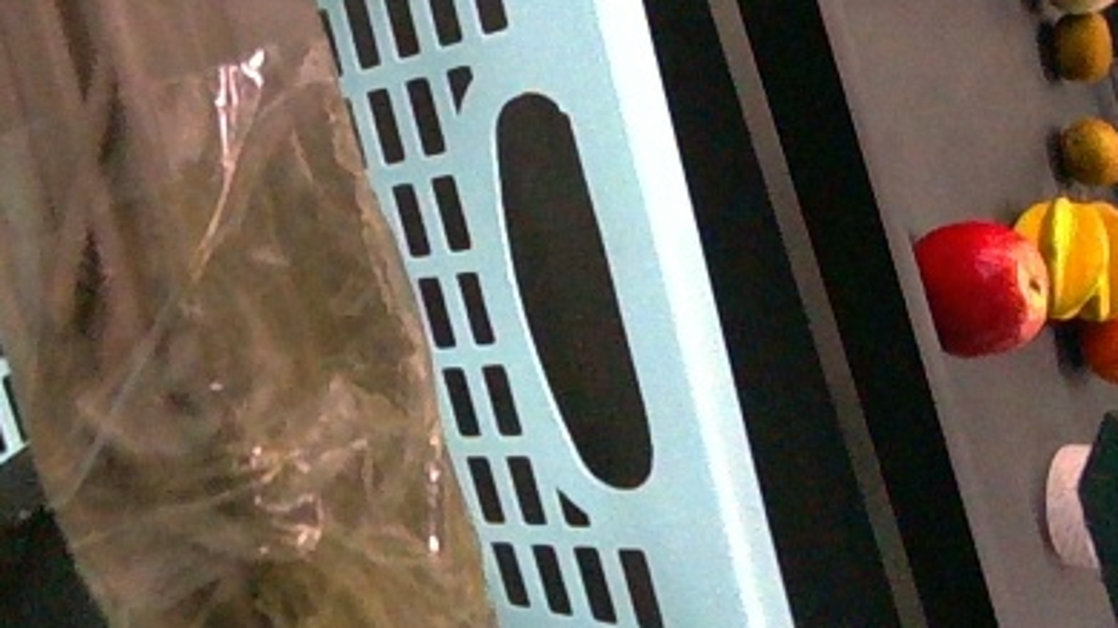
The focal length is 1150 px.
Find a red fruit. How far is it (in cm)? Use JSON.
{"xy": [981, 273], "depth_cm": 77.2}
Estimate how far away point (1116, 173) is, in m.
1.057
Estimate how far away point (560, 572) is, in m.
0.335
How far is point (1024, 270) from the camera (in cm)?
77.5
